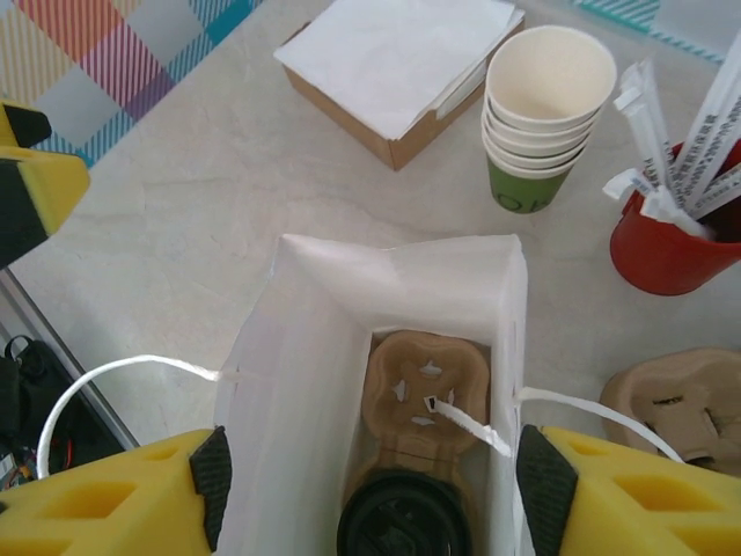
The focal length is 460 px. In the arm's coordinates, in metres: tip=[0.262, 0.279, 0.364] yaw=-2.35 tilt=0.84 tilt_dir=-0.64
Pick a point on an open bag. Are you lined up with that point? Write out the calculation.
Open bag: pixel (394, 278)
Spot straight below the gripper: (431, 455)
Error right in the picture ≈ -0.008 m
Error up in the picture ≈ 0.088 m
Picture right, in the arm's axes = (cos(yaw), sin(yaw)) = (cos(-2.35), sin(-2.35)) = (-0.703, -0.711)
Picture up, in the arm's axes = (-sin(yaw), cos(yaw)) = (0.711, -0.703)
Move = error right * picture right + error up * picture up = -0.008 * (-0.703, -0.711) + 0.088 * (0.711, -0.703) = (0.068, -0.056) m
New position = tip + move = (0.262, 0.279) + (0.068, -0.056) = (0.330, 0.223) m
Distance to move = sqrt(0.068^2 + (-0.056)^2) = 0.088 m
Lined up (within 0.02 m)? 0.088 >= 0.02, so no
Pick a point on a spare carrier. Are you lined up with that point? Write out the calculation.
Spare carrier: pixel (673, 407)
Spot straight below the gripper: (431, 455)
Error right in the picture ≈ 0.188 m
Error up in the picture ≈ 0.033 m
Picture right, in the arm's axes = (cos(yaw), sin(yaw)) = (cos(-2.35), sin(-2.35)) = (-0.703, -0.711)
Picture up, in the arm's axes = (-sin(yaw), cos(yaw)) = (0.711, -0.703)
Move = error right * picture right + error up * picture up = 0.188 * (-0.703, -0.711) + 0.033 * (0.711, -0.703) = (-0.109, -0.157) m
New position = tip + move = (0.262, 0.279) + (-0.109, -0.157) = (0.153, 0.122) m
Distance to move = sqrt((-0.109)^2 + (-0.157)^2) = 0.191 m
Lined up (within 0.02 m)? 0.191 >= 0.02, so no
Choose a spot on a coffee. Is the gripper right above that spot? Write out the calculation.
Coffee: pixel (405, 528)
Spot straight below the gripper: (431, 455)
Error right in the picture ≈ -0.016 m
Error up in the picture ≈ -0.044 m
Picture right, in the arm's axes = (cos(yaw), sin(yaw)) = (cos(-2.35), sin(-2.35)) = (-0.703, -0.711)
Picture up, in the arm's axes = (-sin(yaw), cos(yaw)) = (0.711, -0.703)
Move = error right * picture right + error up * picture up = -0.016 * (-0.703, -0.711) + (-0.044) * (0.711, -0.703) = (-0.020, 0.042) m
New position = tip + move = (0.262, 0.279) + (-0.020, 0.042) = (0.242, 0.321) m
Distance to move = sqrt((-0.020)^2 + 0.042^2) = 0.047 m
Lined up (within 0.02 m)? 0.047 >= 0.02, so no
